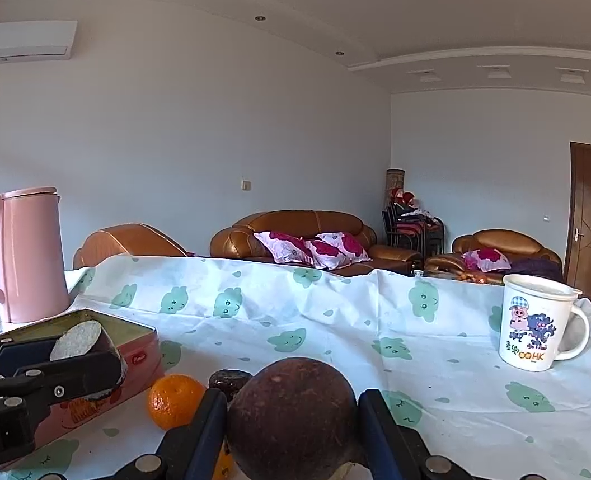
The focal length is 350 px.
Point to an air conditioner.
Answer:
(25, 39)

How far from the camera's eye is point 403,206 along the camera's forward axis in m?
4.400

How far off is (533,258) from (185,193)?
352.1 cm

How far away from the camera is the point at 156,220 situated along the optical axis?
2615 millimetres

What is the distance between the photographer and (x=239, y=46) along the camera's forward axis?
3.051 metres

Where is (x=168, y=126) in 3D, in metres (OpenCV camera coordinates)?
(-1.032, -0.984, 2.634)

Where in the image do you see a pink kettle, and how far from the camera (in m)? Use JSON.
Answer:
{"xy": [20, 254], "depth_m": 0.421}

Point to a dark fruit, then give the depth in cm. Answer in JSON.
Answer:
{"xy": [229, 380], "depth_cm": 25.2}

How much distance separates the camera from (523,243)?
3298 millimetres

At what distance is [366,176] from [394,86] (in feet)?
4.892

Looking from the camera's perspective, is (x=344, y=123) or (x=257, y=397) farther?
(x=344, y=123)

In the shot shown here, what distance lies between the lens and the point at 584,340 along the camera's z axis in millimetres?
281

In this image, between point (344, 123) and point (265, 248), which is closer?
point (265, 248)

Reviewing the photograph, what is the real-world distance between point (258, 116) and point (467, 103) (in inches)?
112.88

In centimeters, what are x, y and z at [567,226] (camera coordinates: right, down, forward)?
(322.8, -35.7, 318.1)

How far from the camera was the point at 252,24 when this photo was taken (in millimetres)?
3094

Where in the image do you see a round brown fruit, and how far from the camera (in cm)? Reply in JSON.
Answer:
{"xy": [291, 416], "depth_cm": 9.6}

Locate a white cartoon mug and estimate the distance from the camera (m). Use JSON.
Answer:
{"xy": [535, 324], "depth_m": 0.302}

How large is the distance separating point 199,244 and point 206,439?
9.649 feet

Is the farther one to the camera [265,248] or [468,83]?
[468,83]

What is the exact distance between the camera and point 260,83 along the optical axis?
325.6 centimetres

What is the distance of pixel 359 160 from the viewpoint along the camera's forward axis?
14.409 ft
